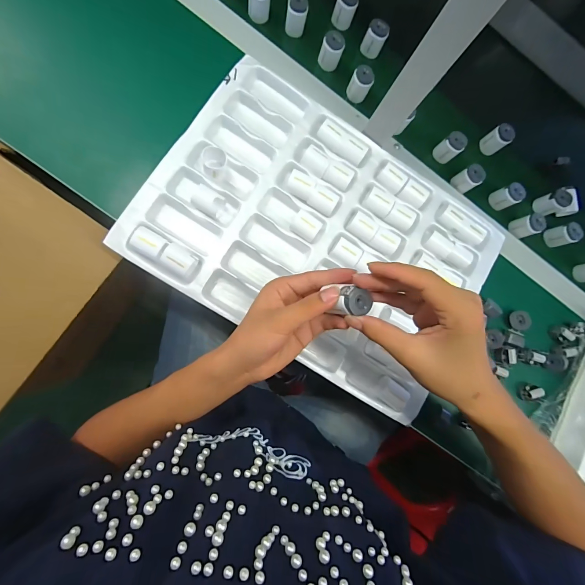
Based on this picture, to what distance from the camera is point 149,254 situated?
37.4 centimetres

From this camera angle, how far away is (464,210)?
45.2 cm

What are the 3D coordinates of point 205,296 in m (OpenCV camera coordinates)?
(-0.109, 0.005, 0.390)

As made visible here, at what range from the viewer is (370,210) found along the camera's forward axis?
0.433 meters

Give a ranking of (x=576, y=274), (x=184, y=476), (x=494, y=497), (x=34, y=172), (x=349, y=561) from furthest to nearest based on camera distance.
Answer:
(x=576, y=274) > (x=494, y=497) > (x=34, y=172) > (x=184, y=476) > (x=349, y=561)

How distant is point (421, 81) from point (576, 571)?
49.2cm

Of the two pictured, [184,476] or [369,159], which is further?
[369,159]

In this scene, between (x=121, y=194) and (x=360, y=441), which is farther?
(x=360, y=441)

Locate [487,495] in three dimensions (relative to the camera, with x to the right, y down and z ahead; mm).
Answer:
(276, 288, 441)

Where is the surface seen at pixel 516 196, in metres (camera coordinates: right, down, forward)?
(0.335, -0.143, 0.466)

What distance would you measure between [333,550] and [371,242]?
0.334 meters

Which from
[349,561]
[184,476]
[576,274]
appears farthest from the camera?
[576,274]

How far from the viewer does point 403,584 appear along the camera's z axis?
0.232 meters

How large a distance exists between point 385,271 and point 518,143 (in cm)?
91.5

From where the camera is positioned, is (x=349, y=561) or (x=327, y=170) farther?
(x=327, y=170)

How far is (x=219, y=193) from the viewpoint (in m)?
0.396

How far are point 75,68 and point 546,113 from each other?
1.008 meters

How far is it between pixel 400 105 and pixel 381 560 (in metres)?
0.457

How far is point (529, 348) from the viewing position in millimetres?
465

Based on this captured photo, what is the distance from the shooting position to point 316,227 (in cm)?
40.9

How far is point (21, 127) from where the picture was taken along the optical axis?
39.2 cm

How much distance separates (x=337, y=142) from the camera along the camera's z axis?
429 mm

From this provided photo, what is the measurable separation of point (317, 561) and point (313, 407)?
1.186ft
